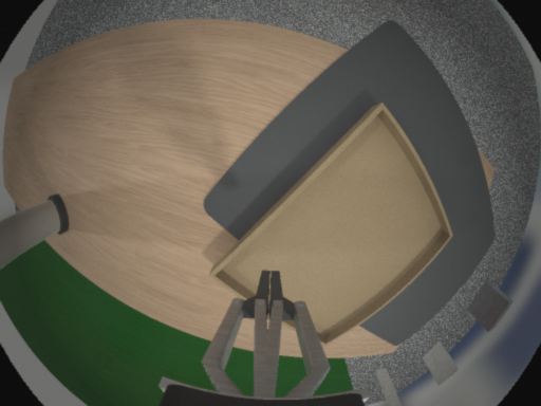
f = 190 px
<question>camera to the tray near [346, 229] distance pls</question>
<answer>0.225 m, roughly.</answer>
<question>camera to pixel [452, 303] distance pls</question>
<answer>1.245 m, roughly.</answer>
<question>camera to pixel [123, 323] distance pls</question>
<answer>0.393 m, roughly.</answer>
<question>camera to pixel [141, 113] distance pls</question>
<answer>0.193 m, roughly.</answer>
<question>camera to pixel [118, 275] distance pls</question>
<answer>0.264 m, roughly.</answer>
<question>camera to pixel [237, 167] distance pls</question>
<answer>0.210 m, roughly.</answer>
